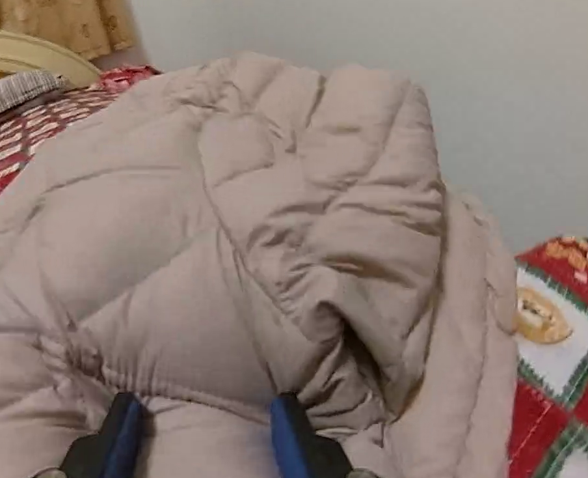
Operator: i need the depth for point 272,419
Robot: 10.0 centimetres
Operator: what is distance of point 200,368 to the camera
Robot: 10.6 centimetres
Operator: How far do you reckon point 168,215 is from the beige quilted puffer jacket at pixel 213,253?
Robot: 2.3 centimetres
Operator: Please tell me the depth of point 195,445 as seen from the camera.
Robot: 9.3 centimetres
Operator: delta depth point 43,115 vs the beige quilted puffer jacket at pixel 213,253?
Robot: 88.3 centimetres
